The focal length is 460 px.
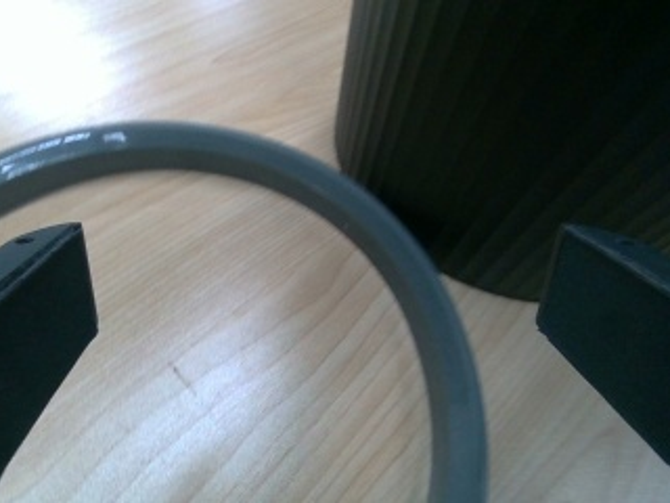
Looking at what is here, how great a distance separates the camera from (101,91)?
0.260m

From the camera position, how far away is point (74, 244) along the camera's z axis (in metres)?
0.080

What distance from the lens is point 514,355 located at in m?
0.209

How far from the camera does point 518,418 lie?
19.3 cm

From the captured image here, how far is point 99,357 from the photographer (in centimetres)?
17.5

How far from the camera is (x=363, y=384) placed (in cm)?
18.9

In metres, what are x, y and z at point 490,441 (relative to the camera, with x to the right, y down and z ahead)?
(0.061, 0.075, 0.186)

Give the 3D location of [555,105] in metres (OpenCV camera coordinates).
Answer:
(0.067, -0.044, 0.145)

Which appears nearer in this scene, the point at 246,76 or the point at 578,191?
the point at 578,191

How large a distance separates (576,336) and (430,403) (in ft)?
0.359

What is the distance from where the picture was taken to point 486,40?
0.144 metres

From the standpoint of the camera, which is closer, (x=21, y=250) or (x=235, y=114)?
(x=21, y=250)

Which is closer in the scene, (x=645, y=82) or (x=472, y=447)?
(x=645, y=82)

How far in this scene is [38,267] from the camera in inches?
2.74

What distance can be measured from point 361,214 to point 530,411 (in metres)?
0.110

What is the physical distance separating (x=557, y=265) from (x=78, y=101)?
0.875ft
